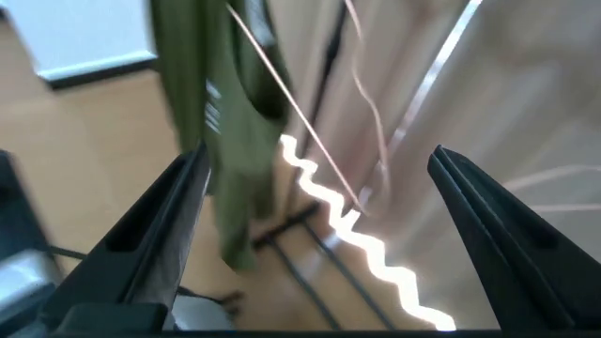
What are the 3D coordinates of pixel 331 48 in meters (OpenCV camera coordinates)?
(0.098, -0.361, 0.893)

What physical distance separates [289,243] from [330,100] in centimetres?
56.1

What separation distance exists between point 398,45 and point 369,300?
85.4 centimetres

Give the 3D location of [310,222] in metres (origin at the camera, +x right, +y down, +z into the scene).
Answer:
(0.051, 0.208, 1.248)

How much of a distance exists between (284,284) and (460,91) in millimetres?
833

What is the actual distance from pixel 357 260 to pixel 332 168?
0.368 m

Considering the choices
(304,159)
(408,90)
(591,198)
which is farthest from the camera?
(304,159)

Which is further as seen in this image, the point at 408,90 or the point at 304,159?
the point at 304,159

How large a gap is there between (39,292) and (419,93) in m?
0.812

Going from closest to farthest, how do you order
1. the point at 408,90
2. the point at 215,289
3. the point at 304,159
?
the point at 408,90 < the point at 215,289 < the point at 304,159

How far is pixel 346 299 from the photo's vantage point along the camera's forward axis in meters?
1.093

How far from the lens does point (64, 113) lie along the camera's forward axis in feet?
4.768

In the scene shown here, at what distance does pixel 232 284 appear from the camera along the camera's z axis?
3.551 ft

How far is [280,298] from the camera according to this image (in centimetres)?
107.2

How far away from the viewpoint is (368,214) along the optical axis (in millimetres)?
1198

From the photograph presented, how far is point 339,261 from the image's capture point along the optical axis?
45.93 inches

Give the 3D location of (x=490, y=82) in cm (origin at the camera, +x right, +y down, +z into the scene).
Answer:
(40.1, -18.5, 62.7)

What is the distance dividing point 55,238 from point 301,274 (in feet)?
3.032

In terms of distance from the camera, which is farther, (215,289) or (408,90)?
(215,289)

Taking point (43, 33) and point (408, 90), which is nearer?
point (408, 90)

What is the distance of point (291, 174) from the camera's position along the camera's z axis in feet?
4.496

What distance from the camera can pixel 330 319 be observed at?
1.048 m

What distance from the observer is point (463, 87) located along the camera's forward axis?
2.198 ft
